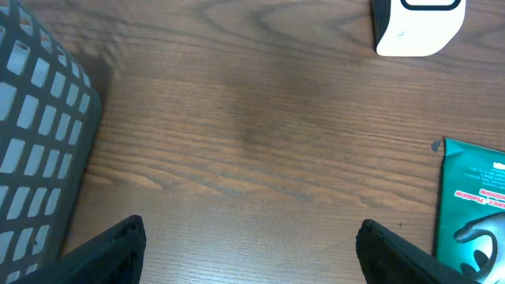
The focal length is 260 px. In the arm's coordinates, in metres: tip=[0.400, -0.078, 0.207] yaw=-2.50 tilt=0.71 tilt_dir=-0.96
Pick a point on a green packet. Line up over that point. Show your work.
Green packet: at (470, 232)
Where the gripper would land: (247, 216)
Error right in the picture: about 0.253 m
Error up in the picture: about -0.014 m
Picture right, in the arm's axes = (cos(yaw), sin(yaw)) = (cos(-2.50), sin(-2.50)) = (-0.801, -0.598)
Picture up, in the arm's axes = (-sin(yaw), cos(yaw)) = (0.598, -0.801)
Move = error right * picture right + error up * picture up = 0.253 * (-0.801, -0.598) + (-0.014) * (0.598, -0.801) = (-0.211, -0.140) m
Goal = tip + move = (0.400, -0.078) + (-0.211, -0.140) = (0.189, -0.218) m
Length of the move = sqrt((-0.211)^2 + (-0.140)^2) = 0.253 m
Lined up already (within 0.02 m)? 0.253 >= 0.02, so no
